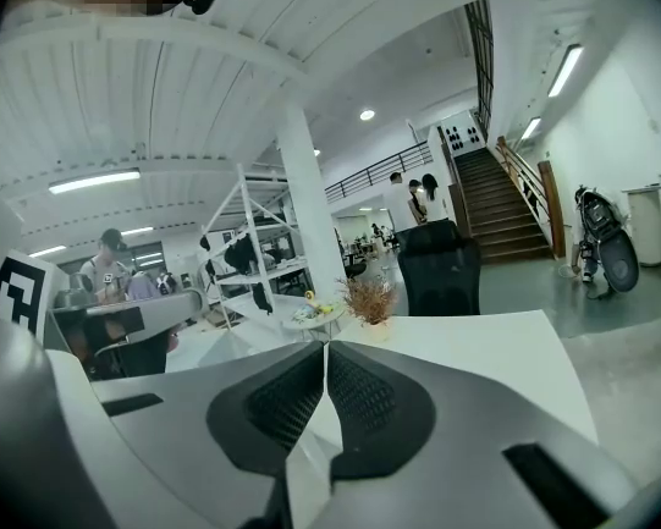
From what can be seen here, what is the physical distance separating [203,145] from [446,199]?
3.40 m

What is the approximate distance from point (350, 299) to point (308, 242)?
1.03 metres

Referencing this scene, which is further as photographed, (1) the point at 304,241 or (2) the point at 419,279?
(1) the point at 304,241

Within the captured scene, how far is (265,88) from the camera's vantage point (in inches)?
50.85

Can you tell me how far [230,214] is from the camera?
1.99 metres

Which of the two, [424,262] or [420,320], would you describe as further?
[424,262]

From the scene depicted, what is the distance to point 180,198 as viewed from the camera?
2.91 m

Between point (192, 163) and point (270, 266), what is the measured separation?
1.85 m

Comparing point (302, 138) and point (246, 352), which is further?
point (246, 352)

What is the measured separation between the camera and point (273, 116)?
1.52 m

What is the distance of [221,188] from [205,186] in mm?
322

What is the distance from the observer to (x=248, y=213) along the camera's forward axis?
1326 millimetres

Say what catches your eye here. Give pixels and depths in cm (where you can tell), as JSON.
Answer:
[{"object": "table", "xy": [494, 348]}, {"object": "plant", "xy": [370, 296], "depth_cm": 59.5}]

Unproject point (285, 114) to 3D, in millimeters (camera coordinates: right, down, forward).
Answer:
(-436, -1417, 1405)

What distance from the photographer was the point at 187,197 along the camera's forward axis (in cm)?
299.0

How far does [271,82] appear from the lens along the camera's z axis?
1.23m

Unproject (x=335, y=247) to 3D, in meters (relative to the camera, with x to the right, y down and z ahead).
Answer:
(0.044, -0.153, 1.659)

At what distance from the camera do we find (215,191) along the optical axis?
314.3cm
